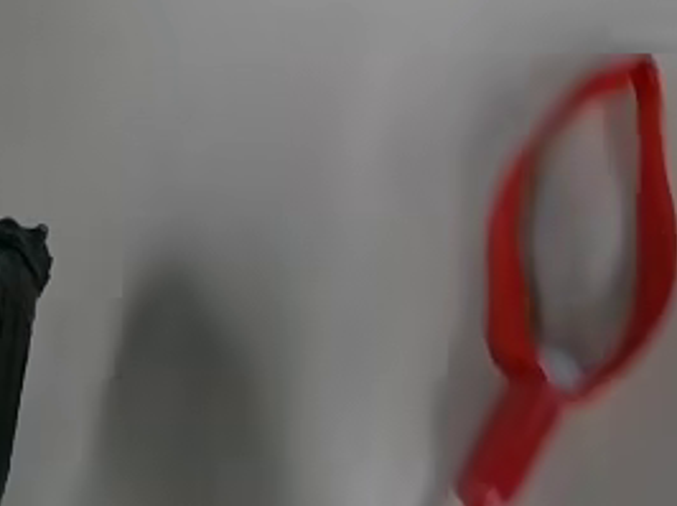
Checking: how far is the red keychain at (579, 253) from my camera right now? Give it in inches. ~5.1 in
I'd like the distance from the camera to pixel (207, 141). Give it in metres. ~0.134 m
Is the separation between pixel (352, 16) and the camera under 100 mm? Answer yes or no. no
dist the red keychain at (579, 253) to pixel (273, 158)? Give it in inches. ~1.6 in
